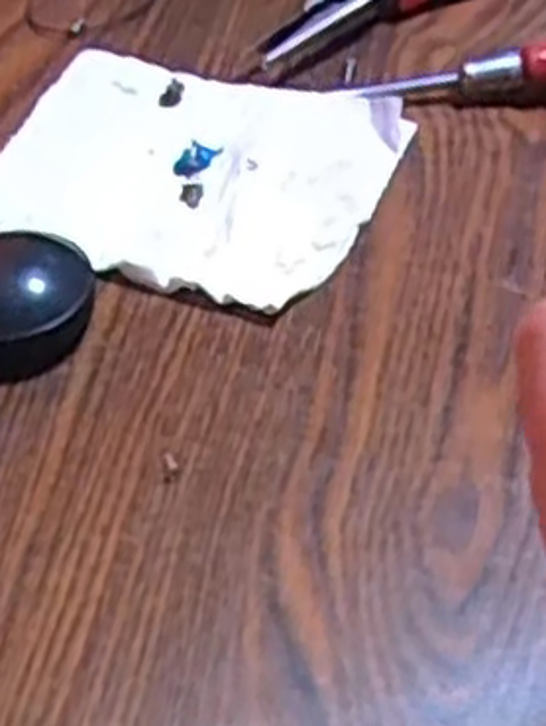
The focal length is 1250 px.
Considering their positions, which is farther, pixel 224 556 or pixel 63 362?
pixel 63 362

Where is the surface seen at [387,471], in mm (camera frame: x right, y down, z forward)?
(32, 31, 350)

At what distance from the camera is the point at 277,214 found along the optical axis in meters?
0.411

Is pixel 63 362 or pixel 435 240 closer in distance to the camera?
pixel 63 362

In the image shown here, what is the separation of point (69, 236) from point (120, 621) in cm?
13.5

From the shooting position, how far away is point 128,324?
1.262 feet

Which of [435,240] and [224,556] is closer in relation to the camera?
[224,556]

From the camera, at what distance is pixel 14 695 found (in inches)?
11.83

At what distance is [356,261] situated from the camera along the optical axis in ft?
1.322

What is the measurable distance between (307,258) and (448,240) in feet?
0.156

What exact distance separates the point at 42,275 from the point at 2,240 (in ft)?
0.074

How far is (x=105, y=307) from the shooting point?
1.277 feet

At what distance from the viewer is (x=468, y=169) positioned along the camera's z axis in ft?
1.423

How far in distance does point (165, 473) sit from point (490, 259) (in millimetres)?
131

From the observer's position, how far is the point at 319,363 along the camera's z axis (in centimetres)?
37.5

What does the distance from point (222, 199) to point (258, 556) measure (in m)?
0.137

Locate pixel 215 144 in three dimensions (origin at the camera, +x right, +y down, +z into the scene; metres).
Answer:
(-0.020, -0.075, 0.435)

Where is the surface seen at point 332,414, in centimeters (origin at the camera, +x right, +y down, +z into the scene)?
(1.7, 1.5, 36.3)

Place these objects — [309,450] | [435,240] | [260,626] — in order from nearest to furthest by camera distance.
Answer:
[260,626] < [309,450] < [435,240]

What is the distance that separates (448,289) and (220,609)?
0.135 metres

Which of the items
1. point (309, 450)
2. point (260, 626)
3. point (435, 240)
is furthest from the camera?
point (435, 240)

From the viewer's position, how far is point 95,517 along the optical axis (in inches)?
13.30

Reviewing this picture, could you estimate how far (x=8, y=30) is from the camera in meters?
0.481
